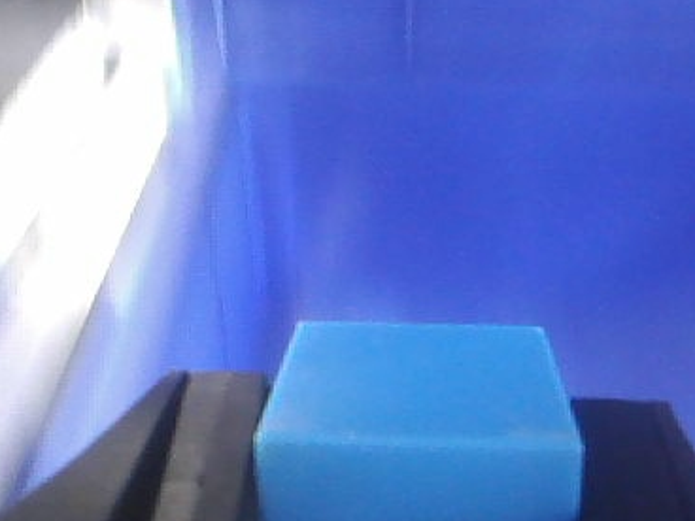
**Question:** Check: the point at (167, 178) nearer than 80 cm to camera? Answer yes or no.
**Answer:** Yes

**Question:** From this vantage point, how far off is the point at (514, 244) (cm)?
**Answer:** 53.9 cm, roughly.

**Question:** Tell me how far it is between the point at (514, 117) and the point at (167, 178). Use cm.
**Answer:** They're about 19.7 cm apart.

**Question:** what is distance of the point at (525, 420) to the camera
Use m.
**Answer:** Around 0.099 m.

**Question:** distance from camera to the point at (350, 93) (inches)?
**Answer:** The depth is 19.2 in.

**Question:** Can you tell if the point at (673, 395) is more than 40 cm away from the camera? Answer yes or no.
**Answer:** Yes

